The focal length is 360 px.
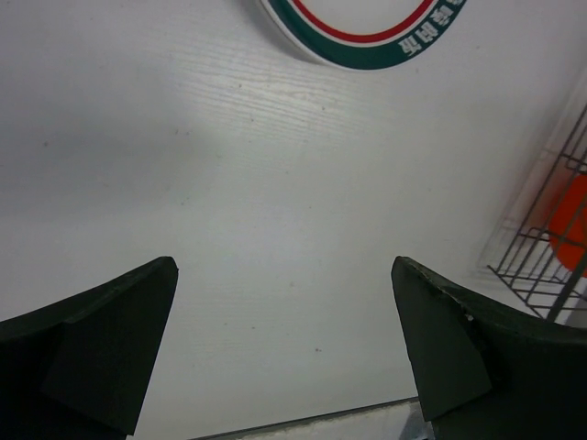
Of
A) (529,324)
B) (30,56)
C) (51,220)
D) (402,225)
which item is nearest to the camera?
(529,324)

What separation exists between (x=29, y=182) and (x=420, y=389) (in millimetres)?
273

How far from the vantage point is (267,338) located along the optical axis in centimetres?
38.5

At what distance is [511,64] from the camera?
35.8cm

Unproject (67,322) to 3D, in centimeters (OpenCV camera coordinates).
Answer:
(-5.1, 2.4, 8.1)

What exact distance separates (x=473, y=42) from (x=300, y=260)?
0.866 ft

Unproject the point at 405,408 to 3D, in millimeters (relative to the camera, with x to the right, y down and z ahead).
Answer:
(176, 292, 543)

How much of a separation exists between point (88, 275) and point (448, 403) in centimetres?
28.4

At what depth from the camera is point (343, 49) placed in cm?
25.5

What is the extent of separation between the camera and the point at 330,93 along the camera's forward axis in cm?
30.1

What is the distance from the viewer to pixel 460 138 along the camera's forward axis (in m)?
0.372

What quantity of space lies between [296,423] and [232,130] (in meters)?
0.387

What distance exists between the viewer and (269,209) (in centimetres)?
32.4

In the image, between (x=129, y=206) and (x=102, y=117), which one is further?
(x=129, y=206)

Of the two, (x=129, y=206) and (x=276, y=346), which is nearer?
(x=129, y=206)

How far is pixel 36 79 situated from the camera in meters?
0.228

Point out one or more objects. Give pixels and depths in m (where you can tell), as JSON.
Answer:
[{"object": "teal rim ring", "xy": [365, 57]}, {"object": "orange plate", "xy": [569, 221], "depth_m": 0.443}]

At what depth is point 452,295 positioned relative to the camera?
0.317 feet
